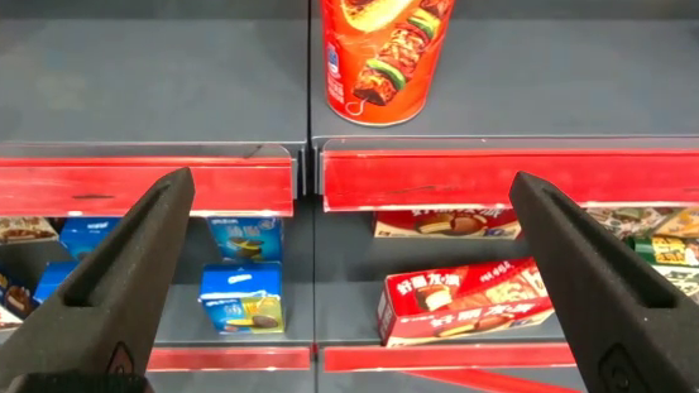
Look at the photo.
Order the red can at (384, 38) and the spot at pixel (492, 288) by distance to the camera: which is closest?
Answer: red can at (384, 38)
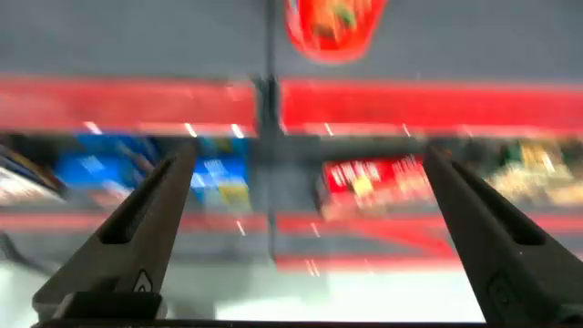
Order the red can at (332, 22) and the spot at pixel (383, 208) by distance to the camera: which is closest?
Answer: red can at (332, 22)
